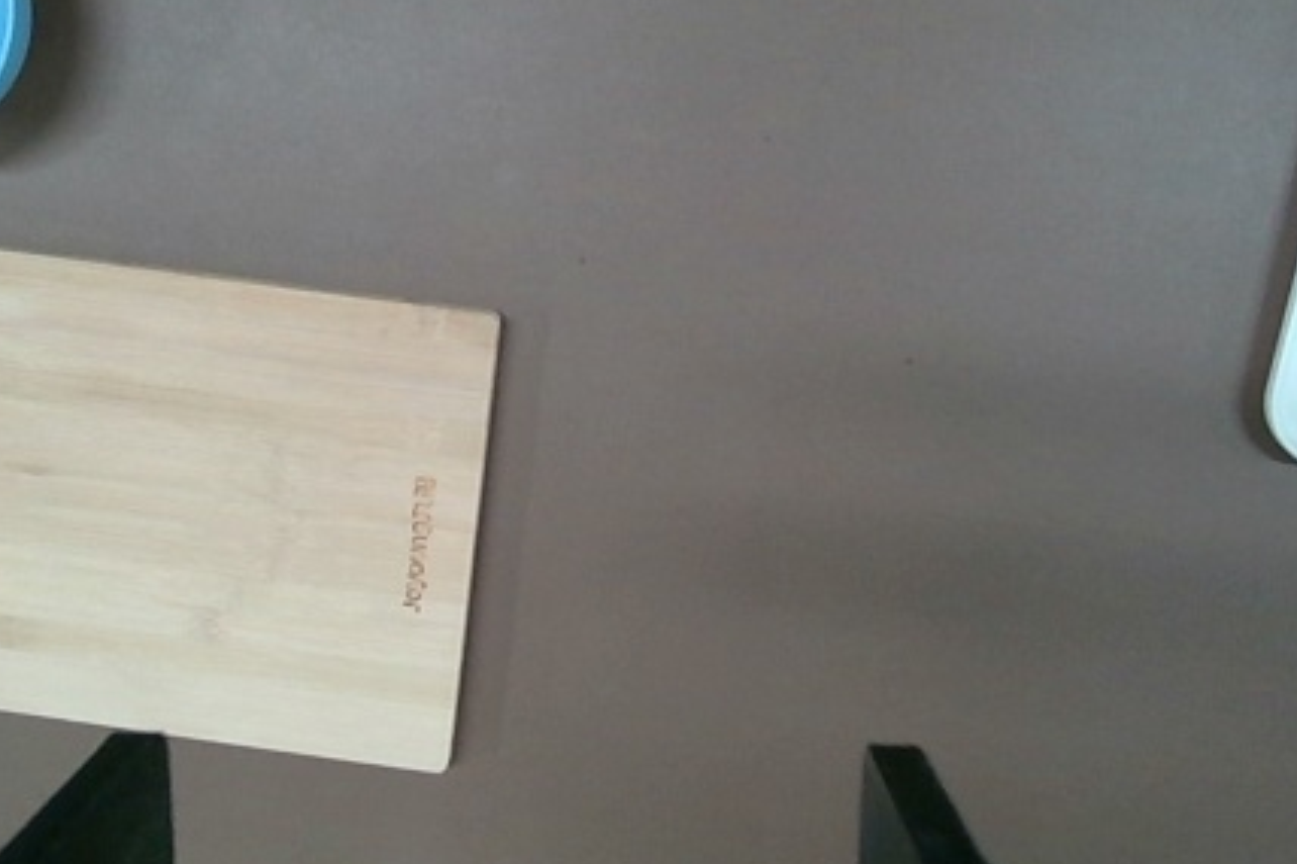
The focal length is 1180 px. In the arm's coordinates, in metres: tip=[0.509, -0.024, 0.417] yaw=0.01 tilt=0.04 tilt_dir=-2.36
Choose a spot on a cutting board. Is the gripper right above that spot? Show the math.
Cutting board: at (222, 474)
Spot straight below the gripper: (596, 391)
Offset right in the picture ~ -0.185 m
Offset up in the picture ~ -0.037 m
Picture right, in the arm's axes = (cos(yaw), sin(yaw)) = (cos(0.01), sin(0.01)) = (1.000, 0.010)
Picture up, in the arm's axes = (-sin(yaw), cos(yaw)) = (-0.010, 1.000)
Move = offset right * picture right + offset up * picture up = -0.185 * (1.000, 0.010) + (-0.037) * (-0.010, 1.000) = (-0.185, -0.039) m
Target = tip + move = (0.509, -0.024) + (-0.185, -0.039) = (0.324, -0.063) m
Distance to move = sqrt((-0.185)**2 + (-0.039)**2) = 0.189 m
Lined up (within 0.02 m)? 0.189 >= 0.02, so no
